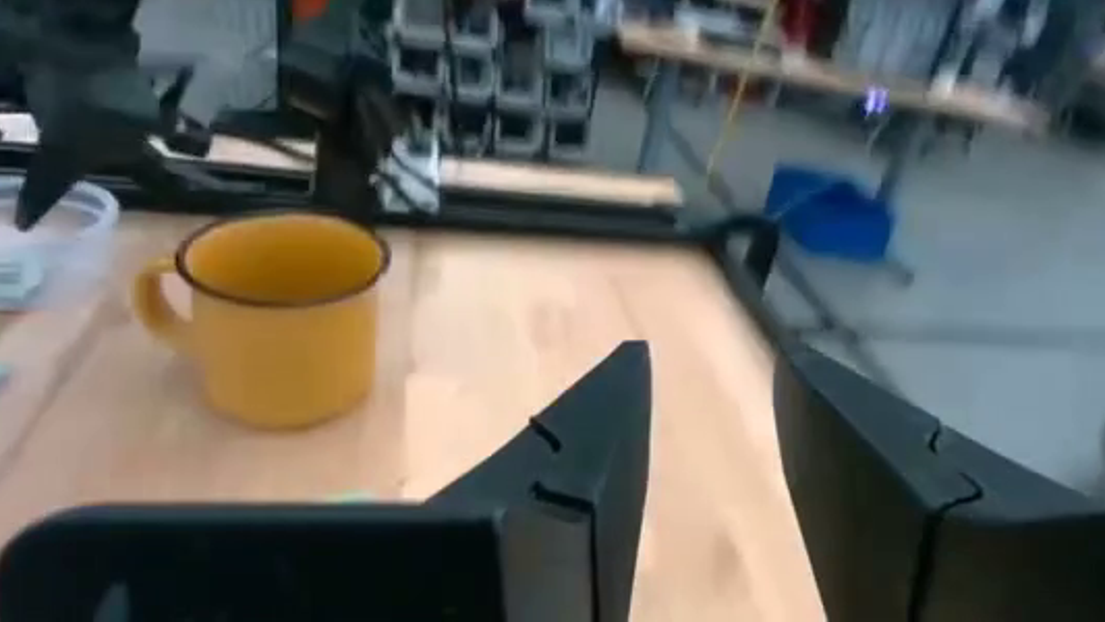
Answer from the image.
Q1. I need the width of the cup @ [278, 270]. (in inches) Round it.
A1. 5 inches.

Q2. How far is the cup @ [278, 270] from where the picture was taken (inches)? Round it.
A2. 16 inches.

